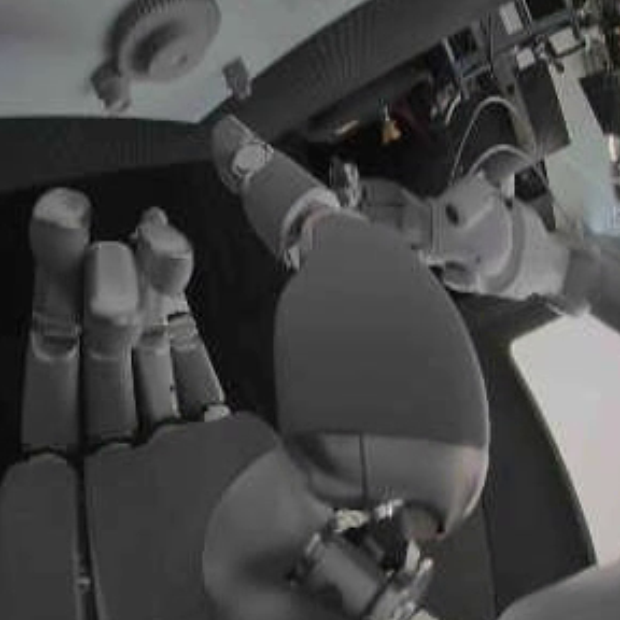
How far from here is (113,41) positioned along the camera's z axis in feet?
0.303

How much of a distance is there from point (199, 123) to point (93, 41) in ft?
0.688

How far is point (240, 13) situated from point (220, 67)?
0.060 meters

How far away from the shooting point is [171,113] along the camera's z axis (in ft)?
0.689

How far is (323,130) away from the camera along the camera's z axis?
50.27 inches

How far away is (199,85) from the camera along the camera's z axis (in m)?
0.192

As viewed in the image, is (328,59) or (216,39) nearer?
(216,39)

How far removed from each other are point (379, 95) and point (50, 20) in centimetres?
138.4

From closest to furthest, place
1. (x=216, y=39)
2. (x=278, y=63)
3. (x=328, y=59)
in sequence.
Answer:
(x=216, y=39) < (x=278, y=63) < (x=328, y=59)

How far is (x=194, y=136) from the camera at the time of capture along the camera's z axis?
0.312 m

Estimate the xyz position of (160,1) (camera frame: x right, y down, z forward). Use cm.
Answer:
(-6.0, -11.0, 8.5)

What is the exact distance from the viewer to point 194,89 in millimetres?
194

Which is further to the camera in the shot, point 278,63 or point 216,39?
point 278,63

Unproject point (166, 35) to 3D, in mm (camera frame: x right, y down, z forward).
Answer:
(-62, -102, 97)

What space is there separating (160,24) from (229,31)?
70mm

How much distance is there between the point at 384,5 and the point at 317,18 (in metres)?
0.093

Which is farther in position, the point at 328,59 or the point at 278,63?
the point at 328,59

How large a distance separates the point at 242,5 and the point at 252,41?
5.0cm

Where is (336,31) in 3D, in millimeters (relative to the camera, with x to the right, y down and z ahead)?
(41, -220, 240)

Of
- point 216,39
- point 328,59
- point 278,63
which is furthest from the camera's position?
point 328,59

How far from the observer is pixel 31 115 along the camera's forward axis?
0.091 m

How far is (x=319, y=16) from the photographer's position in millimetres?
190

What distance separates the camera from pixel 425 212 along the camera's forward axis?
292mm
